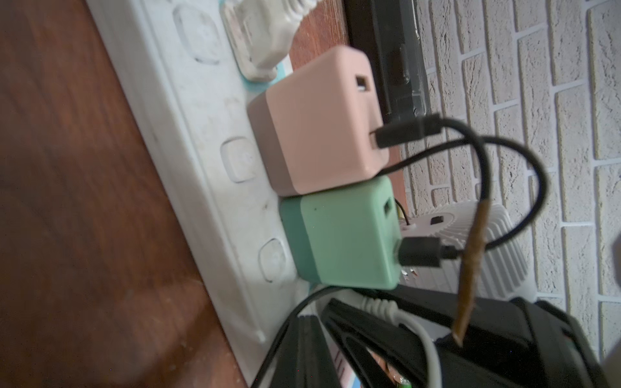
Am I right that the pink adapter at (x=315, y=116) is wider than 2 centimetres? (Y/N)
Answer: Y.
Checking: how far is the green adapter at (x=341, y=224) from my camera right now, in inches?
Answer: It's about 3.2 inches away.
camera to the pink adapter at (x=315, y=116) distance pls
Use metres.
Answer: It's 0.072 metres away.
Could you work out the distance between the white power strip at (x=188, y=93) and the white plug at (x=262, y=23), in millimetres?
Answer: Roughly 33 millimetres.
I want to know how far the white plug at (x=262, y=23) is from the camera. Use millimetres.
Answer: Its depth is about 73 millimetres.
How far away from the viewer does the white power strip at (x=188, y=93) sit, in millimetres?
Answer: Close to 68 millimetres.
